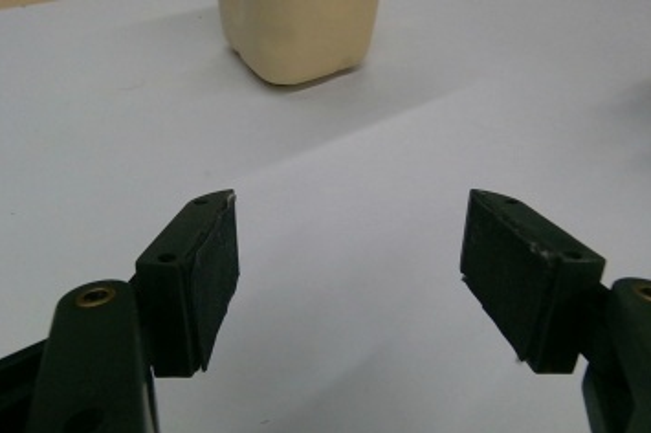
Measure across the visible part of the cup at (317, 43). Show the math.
Actual size ≈ 9.0 cm
Endpoints: (230, 43), (369, 43)
Size in pixels = 369 − 230 = 139 px
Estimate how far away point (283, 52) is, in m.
0.227
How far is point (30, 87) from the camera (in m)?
0.234
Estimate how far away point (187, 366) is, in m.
0.075
